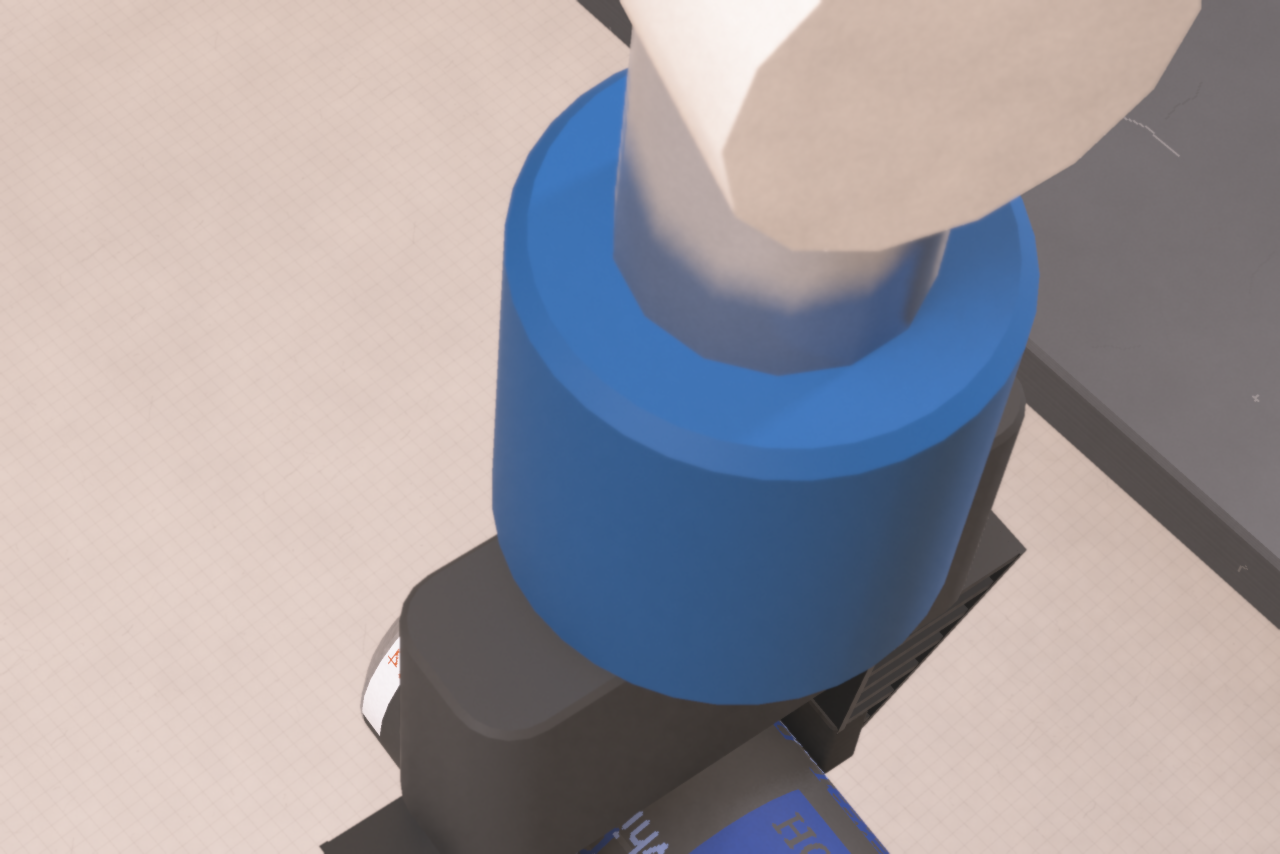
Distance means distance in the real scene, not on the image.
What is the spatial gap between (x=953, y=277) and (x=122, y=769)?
4.639 ft

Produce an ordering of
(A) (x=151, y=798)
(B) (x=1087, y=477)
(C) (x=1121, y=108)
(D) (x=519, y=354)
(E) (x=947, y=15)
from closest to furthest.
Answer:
1. (E) (x=947, y=15)
2. (C) (x=1121, y=108)
3. (D) (x=519, y=354)
4. (A) (x=151, y=798)
5. (B) (x=1087, y=477)

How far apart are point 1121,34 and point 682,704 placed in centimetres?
17.0

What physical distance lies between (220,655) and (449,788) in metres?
1.351

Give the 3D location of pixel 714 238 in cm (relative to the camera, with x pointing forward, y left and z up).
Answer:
(34.2, -0.9, 2.3)

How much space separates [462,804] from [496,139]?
5.202 feet

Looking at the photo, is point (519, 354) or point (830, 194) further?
point (519, 354)

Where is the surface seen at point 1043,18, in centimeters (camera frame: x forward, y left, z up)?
(29.7, -4.3, 4.4)

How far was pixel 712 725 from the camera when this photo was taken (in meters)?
0.461

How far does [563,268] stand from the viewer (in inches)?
14.54

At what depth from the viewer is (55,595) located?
1.782 meters

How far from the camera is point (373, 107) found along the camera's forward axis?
200.9cm

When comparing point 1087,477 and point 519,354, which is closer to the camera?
point 519,354

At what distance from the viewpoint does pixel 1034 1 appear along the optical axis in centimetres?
29.3

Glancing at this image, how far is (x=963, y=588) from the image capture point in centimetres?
50.7

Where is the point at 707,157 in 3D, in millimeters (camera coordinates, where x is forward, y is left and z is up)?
(306, -7, 30)

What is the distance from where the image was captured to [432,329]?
75.08 inches

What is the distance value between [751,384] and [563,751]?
3.46 inches

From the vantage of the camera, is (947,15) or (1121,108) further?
(1121,108)

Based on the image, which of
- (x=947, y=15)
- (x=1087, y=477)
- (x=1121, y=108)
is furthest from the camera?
(x=1087, y=477)

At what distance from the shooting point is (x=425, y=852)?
47.2 centimetres

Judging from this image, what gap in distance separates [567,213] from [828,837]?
0.184m

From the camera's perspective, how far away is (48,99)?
199.8 centimetres
